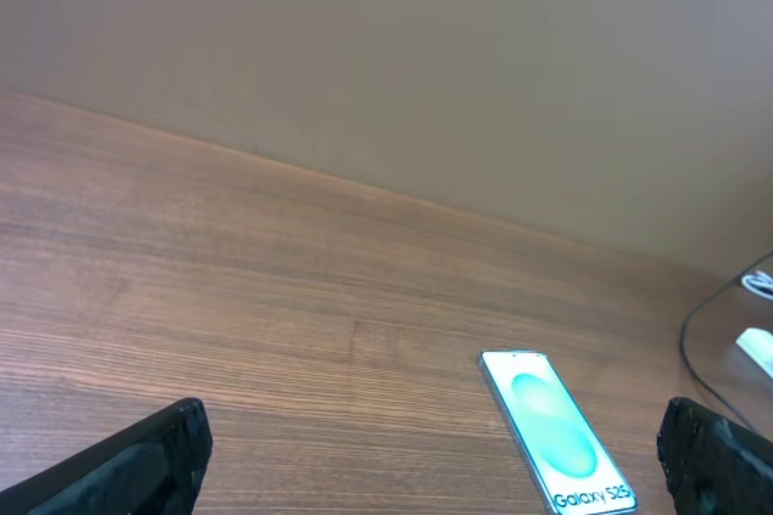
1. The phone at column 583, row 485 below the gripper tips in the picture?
yes
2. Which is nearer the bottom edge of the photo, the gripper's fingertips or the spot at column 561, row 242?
the gripper's fingertips
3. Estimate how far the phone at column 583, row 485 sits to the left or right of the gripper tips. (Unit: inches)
3.8 in to the right
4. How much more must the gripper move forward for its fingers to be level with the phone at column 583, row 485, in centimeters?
14.0 cm
